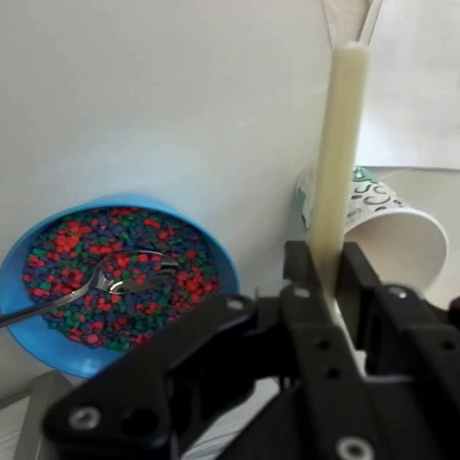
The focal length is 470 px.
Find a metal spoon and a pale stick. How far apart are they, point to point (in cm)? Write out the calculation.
Metal spoon: at (96, 282), depth ≈ 37.0 cm
Pale stick: at (342, 140), depth ≈ 14.3 cm
Offset in the image plane ≈ 15.8 cm
Depth offset = 37.0 - 14.3 = 22.7 cm
Total distance = √(offset in the image plane² + depth offset²) = √(15.8² + 22.7²) = 27.7 cm
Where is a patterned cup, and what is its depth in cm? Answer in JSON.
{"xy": [391, 236], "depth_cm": 35.9}
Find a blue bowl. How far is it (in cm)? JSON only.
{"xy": [77, 360], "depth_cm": 39.3}
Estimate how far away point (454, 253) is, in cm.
45.4
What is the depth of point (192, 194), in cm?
38.3
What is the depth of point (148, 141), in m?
0.353
